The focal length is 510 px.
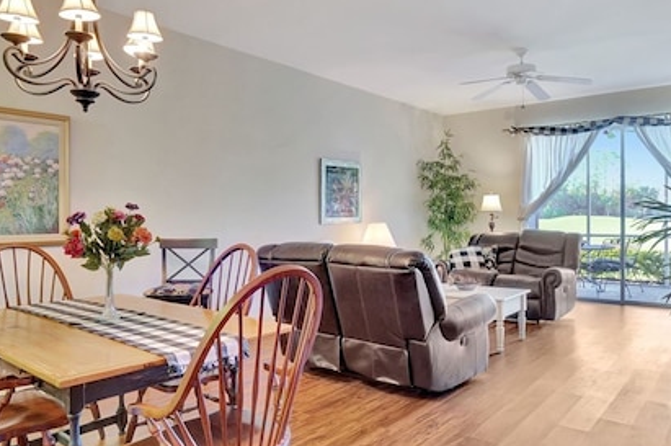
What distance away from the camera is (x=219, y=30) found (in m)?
4.47

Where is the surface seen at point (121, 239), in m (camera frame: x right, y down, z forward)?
(-0.86, 0.07, 2.17)

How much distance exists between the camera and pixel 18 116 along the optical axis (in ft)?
12.0

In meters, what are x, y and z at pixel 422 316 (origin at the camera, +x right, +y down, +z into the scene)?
(0.54, 0.58, 3.13)

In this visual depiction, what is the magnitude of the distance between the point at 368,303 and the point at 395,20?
7.66ft

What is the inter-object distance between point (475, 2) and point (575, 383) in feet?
9.39

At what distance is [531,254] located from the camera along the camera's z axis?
5.97 metres

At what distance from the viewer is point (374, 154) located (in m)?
6.69

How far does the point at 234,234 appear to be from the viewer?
4991mm

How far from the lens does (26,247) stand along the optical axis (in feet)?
9.76

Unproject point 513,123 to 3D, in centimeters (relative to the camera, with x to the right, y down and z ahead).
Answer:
(265, -148, 734)

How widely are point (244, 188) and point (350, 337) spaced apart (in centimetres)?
211

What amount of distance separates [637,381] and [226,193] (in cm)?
376

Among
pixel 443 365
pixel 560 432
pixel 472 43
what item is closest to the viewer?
pixel 560 432

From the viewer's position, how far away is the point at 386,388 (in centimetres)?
355

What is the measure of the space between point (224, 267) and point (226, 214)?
1.64 ft

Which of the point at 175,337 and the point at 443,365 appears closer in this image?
the point at 175,337

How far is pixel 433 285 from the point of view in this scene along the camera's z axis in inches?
124

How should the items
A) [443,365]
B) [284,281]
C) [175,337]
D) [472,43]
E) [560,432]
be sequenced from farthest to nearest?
[472,43] → [443,365] → [560,432] → [175,337] → [284,281]

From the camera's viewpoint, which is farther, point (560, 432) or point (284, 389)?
point (560, 432)

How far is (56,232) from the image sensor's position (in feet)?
12.5

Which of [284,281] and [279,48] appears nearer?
[284,281]

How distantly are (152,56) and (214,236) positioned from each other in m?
2.37
